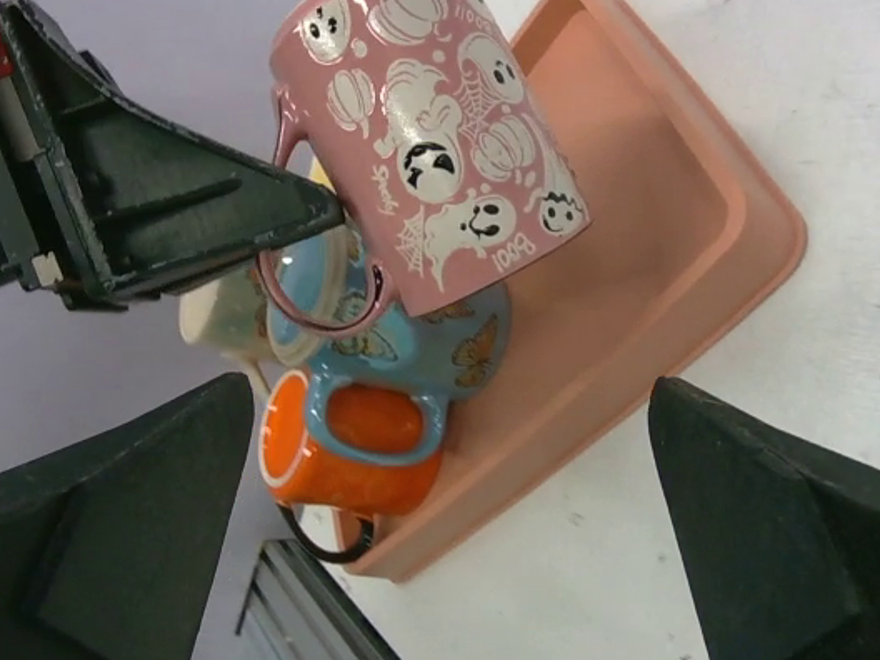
Question: which object is closer to the fingertips, the pink mug located at x=399, y=77 or the orange mug located at x=377, y=419? just the name please.
Answer: The pink mug

Question: In the picture, would the salmon-pink tray located at x=695, y=235 be moved right or left to get to the pink mug located at x=399, y=77?
Answer: Left

Question: Does 10 inches of forward motion undershoot the blue mug located at x=440, y=355, in terms of where the gripper's fingertips end up? Write 1 for yes and 0 for no.
Answer: 0

Question: Tell me whether the blue mug located at x=440, y=355 is left or right of the salmon-pink tray located at x=695, y=235 in the image.
Answer: Left

Question: On screen, relative to the pink mug located at x=399, y=77, is the blue mug located at x=440, y=355 up or down?
Answer: Down

Question: In this photo, which way must the orange mug located at x=377, y=419 travel vertically to reach the salmon-pink tray located at x=695, y=235: up or down?
Answer: Up

